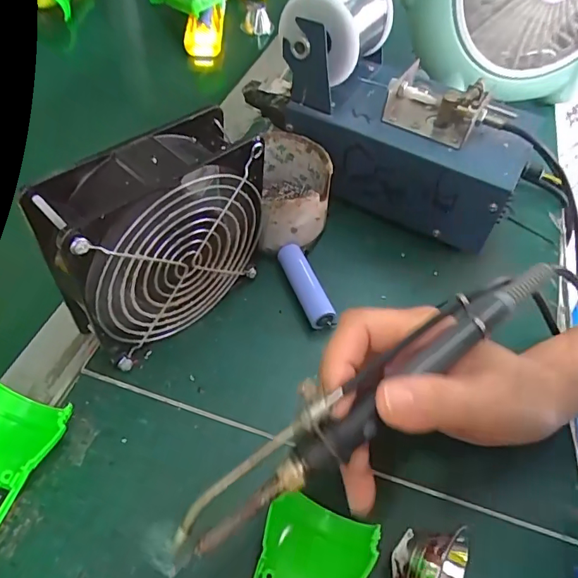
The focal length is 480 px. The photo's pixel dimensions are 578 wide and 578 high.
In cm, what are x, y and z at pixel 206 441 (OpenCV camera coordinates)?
(-4.7, 8.6, 26.9)

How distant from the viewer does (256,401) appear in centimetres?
28.7

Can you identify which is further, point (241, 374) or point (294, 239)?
point (294, 239)

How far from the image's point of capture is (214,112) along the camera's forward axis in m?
0.264

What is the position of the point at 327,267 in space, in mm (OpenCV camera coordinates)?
(29, -16, 357)

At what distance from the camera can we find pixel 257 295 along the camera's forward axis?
332 millimetres

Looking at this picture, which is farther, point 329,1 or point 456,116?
point 456,116

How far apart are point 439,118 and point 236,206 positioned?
18.4 centimetres

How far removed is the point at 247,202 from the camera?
10.73 inches

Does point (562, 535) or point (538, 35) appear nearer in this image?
point (562, 535)

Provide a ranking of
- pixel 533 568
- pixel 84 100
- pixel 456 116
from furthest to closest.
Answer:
pixel 84 100
pixel 456 116
pixel 533 568

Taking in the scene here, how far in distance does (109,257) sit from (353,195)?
22.4cm

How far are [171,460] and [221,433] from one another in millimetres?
30

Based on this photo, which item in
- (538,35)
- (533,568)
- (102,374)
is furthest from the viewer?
(538,35)

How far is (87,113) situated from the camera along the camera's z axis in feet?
3.362

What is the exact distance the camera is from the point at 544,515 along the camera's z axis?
0.256m

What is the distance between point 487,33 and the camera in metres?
0.486

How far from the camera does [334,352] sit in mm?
211

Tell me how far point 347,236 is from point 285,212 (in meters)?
0.076

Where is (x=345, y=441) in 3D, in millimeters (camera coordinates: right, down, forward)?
(24, 64, 201)

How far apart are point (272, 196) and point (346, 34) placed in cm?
12.7

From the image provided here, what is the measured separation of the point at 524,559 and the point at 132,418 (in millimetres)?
222

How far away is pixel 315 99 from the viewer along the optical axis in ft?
1.156
